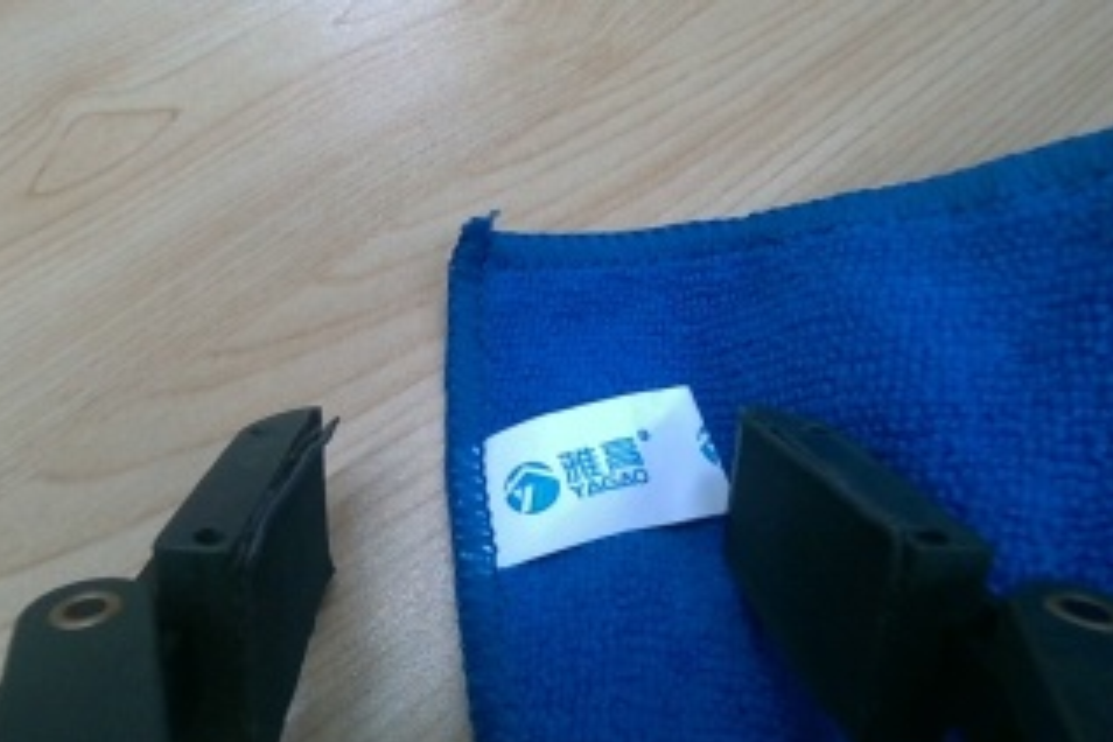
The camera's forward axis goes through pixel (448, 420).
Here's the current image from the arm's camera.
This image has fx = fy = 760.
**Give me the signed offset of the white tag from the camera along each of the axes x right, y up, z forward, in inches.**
[0.8, -0.2, 3.9]

